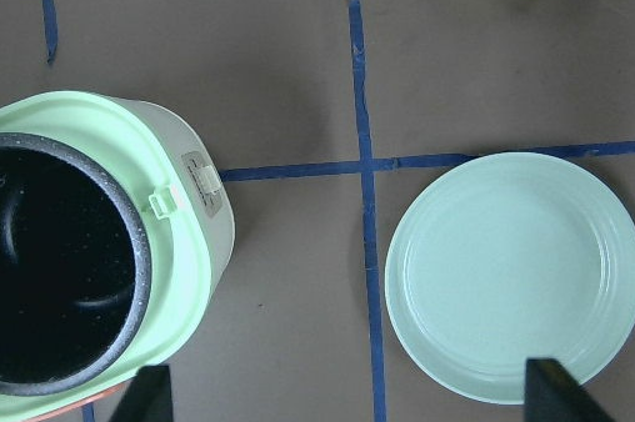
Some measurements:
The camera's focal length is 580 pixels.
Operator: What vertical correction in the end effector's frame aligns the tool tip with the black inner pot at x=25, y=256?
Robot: down by 1.2 inches
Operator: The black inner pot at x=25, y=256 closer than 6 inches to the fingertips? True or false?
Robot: false
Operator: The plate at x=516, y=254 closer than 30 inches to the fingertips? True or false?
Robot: true
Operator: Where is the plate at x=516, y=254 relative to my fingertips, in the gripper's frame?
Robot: right by 6.3 inches; down by 1.7 inches; forward by 11.8 inches
